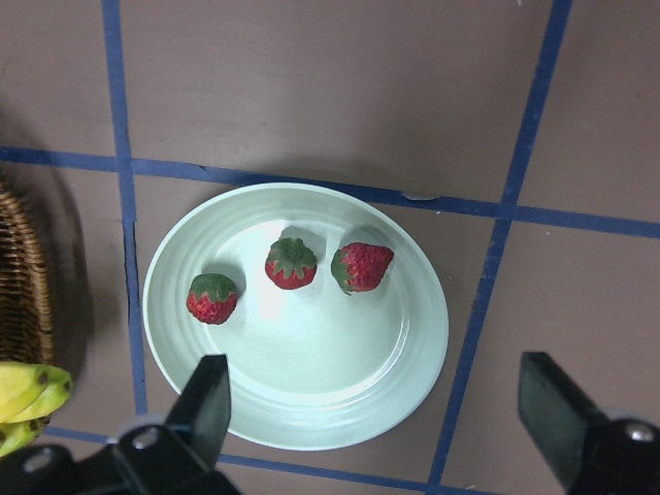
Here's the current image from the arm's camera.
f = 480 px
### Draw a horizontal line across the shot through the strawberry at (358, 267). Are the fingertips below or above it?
In the shot, the fingertips are below the strawberry at (358, 267).

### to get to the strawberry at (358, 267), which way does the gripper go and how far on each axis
0.3 centimetres left, 0.0 centimetres up and 12.5 centimetres forward from the fingertips.

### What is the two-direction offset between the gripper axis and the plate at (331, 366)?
Shift it 2.0 centimetres left and 8.3 centimetres down.

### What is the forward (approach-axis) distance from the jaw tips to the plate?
The plate is 16.8 centimetres ahead.

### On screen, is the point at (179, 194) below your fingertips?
No.

